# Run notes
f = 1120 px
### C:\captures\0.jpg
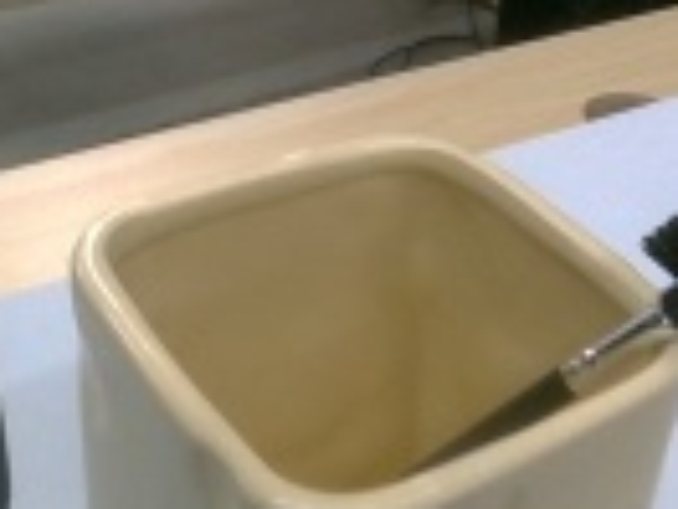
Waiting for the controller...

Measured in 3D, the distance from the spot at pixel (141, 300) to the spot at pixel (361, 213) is 1.8 inches.
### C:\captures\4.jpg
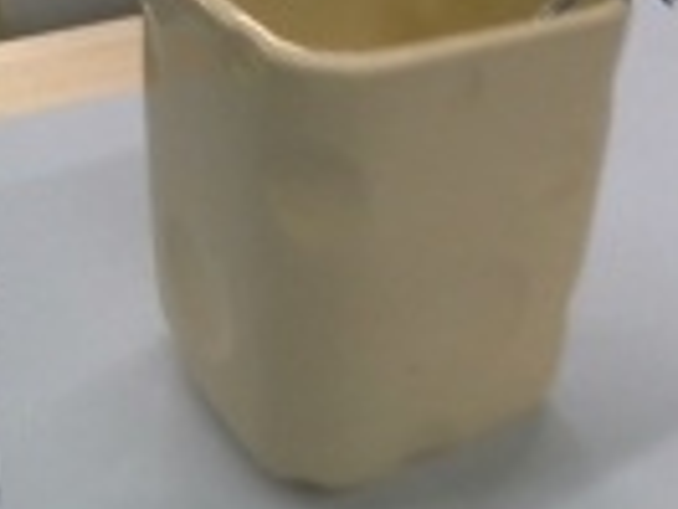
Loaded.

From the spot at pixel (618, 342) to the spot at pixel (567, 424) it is 1.4 inches.
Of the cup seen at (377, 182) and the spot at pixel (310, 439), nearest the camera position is the cup seen at (377, 182).
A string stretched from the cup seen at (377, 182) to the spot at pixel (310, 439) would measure 2.6 inches.
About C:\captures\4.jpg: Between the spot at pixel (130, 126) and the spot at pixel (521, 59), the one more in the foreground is the spot at pixel (521, 59).
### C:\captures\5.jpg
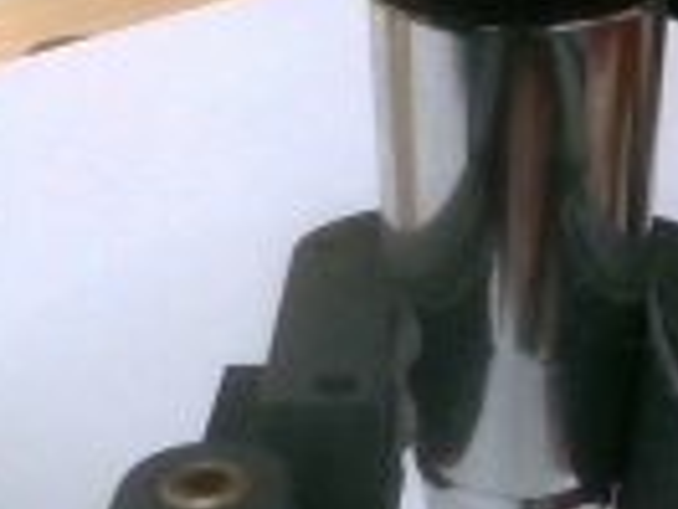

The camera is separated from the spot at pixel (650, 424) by 3.4 inches.
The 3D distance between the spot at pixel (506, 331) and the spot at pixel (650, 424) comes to 0.5 inches.
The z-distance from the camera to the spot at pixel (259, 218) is 14.9 inches.
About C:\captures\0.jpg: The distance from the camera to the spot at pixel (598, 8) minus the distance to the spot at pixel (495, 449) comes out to 54.2 inches.
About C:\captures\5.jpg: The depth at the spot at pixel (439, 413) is 3.5 inches.
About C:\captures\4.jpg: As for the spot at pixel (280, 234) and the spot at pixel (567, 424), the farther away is the spot at pixel (567, 424).
